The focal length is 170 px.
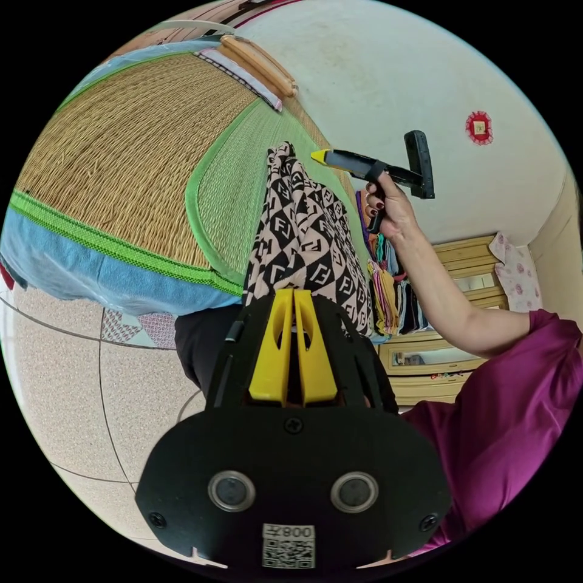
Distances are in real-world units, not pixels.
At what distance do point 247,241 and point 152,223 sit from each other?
0.143 metres

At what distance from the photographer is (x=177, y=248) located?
16.4 cm

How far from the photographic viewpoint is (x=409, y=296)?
155.2 centimetres

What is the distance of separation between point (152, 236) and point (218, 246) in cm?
8.5

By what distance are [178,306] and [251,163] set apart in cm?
31.6

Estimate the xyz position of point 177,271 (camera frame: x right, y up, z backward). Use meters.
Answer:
(-0.128, 0.028, -0.161)

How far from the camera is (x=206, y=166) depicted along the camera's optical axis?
197 mm

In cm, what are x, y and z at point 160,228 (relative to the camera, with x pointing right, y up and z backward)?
(-15.1, 7.8, -14.8)

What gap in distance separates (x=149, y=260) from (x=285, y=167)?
0.331 m

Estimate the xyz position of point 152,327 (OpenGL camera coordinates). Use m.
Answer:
(-0.631, -0.131, -0.594)

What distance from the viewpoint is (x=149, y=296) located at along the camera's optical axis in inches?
6.41

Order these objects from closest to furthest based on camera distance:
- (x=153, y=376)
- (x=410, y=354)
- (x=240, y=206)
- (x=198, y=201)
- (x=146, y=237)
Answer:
(x=146, y=237) → (x=198, y=201) → (x=240, y=206) → (x=153, y=376) → (x=410, y=354)

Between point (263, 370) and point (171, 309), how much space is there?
0.219 meters

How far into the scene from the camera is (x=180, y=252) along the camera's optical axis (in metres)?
0.166

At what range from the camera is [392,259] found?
173.3cm

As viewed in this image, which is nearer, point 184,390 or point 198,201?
point 198,201

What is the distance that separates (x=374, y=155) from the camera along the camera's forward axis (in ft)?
3.132

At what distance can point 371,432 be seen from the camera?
4.3 cm

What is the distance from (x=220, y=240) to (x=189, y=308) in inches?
4.16

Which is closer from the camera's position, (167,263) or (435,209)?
(167,263)

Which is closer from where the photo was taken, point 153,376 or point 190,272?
point 190,272

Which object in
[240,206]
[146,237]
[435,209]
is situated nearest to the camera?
[146,237]

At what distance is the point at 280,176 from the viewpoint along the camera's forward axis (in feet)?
0.948
